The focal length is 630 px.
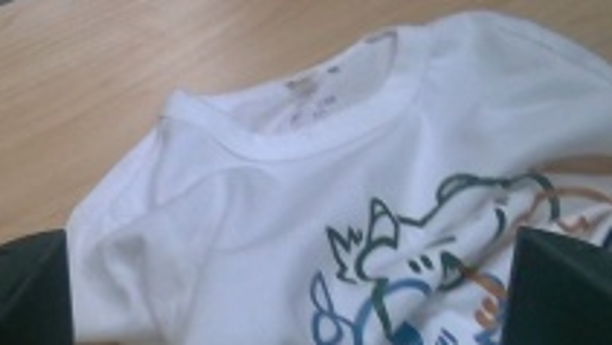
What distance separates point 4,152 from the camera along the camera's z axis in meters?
0.303

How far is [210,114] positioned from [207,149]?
0.021 meters

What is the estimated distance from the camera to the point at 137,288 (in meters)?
0.231

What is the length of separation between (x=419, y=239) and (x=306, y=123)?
3.50 inches

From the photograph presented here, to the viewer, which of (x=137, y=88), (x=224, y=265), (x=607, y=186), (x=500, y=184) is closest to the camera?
(x=224, y=265)

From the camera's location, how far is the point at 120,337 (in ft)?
0.753

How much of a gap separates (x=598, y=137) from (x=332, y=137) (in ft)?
0.384

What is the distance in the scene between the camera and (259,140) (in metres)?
0.315

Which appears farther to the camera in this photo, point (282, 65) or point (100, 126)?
point (282, 65)

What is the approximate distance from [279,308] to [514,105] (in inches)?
6.29

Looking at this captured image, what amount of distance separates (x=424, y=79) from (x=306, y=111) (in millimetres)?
65

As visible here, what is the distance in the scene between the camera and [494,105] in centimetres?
30.7

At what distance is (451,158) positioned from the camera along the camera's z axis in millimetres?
308

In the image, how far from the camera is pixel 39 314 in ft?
0.260

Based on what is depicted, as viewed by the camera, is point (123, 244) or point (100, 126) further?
point (100, 126)

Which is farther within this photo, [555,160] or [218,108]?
[218,108]

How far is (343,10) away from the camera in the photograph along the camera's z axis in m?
0.410

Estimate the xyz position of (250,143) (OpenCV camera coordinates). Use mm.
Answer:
(-28, -14, 313)

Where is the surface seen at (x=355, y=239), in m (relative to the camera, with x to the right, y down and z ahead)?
(0.018, 0.026, 0.248)

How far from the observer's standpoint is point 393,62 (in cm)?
34.7

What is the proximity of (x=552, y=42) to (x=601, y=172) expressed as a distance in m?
0.066

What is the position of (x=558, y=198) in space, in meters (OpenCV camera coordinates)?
(0.112, 0.013, 0.300)

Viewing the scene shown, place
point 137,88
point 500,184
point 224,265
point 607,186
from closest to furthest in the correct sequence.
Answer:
point 224,265
point 500,184
point 607,186
point 137,88
